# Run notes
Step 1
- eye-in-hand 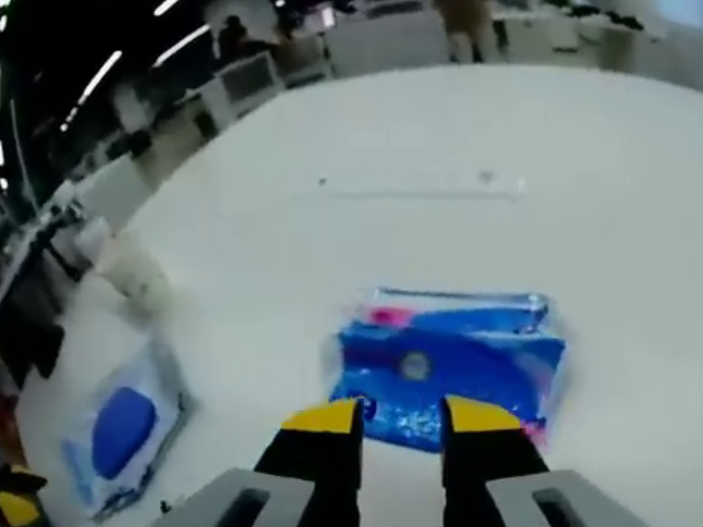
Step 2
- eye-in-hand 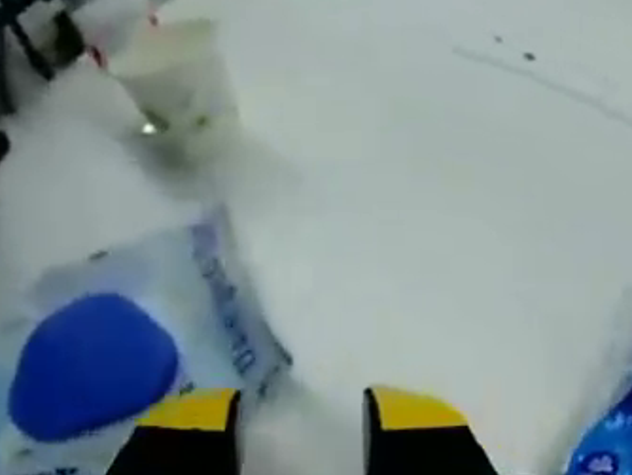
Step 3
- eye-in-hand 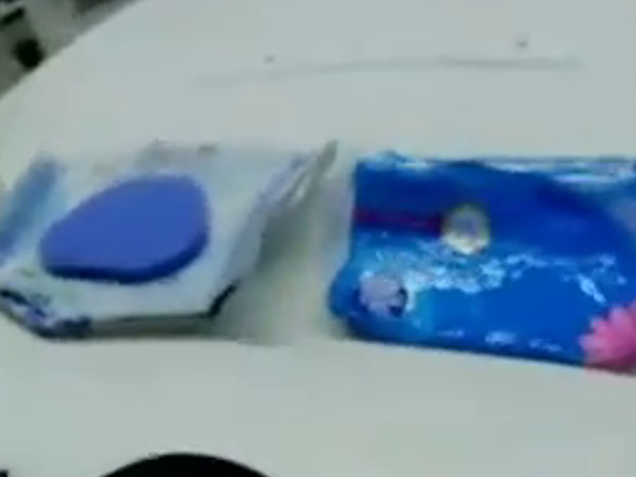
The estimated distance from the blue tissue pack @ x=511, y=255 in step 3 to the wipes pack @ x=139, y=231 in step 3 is 0.169 meters.
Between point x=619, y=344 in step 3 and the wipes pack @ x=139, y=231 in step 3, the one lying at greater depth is the wipes pack @ x=139, y=231 in step 3.
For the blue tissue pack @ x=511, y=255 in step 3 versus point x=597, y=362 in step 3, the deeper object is the blue tissue pack @ x=511, y=255 in step 3.
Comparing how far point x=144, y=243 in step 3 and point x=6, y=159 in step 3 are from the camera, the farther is point x=6, y=159 in step 3.
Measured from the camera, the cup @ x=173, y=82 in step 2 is 0.192 meters away.
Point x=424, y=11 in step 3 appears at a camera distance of 0.431 meters.
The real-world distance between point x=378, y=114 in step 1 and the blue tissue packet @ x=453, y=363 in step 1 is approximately 0.480 meters.
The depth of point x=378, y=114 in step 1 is 0.521 meters.
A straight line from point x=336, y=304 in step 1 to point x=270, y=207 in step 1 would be 0.196 meters long.
